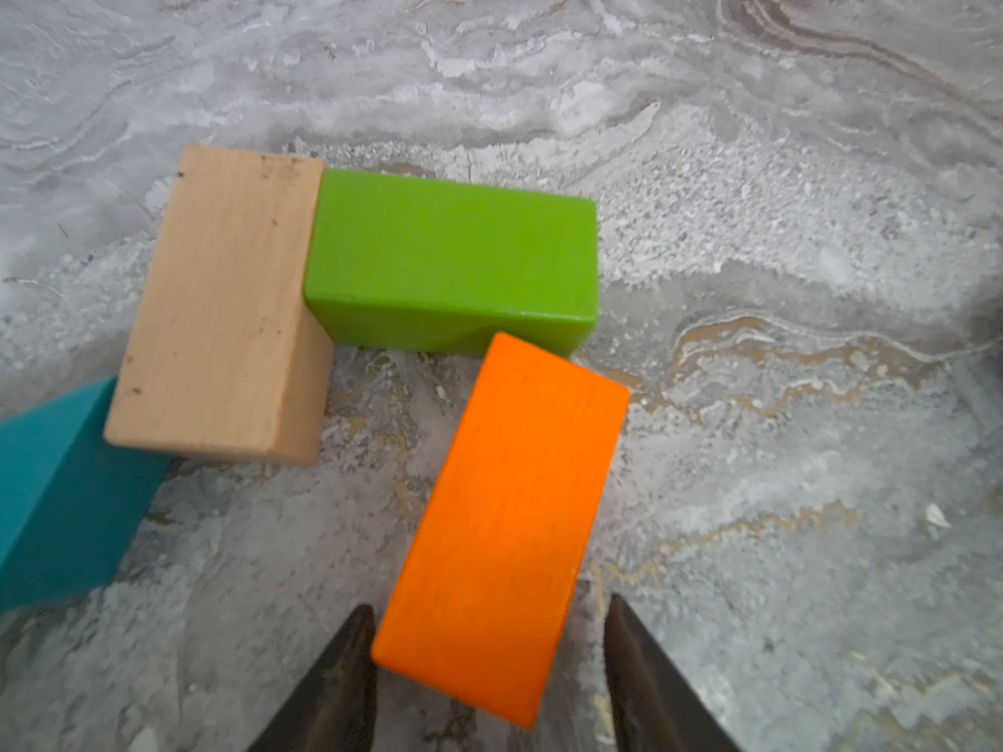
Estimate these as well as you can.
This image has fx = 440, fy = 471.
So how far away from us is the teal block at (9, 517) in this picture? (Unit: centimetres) It's roughly 7.1 cm from the lens.
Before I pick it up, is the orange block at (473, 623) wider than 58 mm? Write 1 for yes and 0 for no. 0
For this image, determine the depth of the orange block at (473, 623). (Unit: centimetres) Looks like 7.5 cm.
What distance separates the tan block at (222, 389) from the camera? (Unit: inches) 3.1 in.
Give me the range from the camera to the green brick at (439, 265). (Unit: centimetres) 8.9 cm or so.
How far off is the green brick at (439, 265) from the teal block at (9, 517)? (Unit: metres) Close to 0.082 m.
